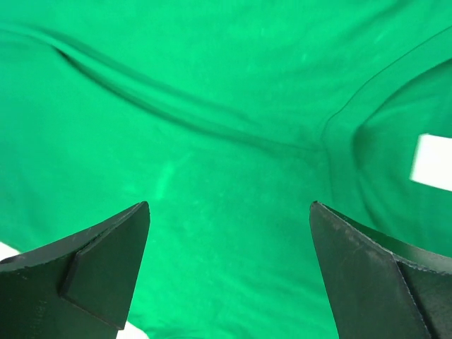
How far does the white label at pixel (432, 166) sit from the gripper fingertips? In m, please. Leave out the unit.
0.14
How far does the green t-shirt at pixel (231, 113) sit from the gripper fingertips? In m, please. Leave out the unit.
0.11
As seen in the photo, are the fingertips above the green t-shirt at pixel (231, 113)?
no
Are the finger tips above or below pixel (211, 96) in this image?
below
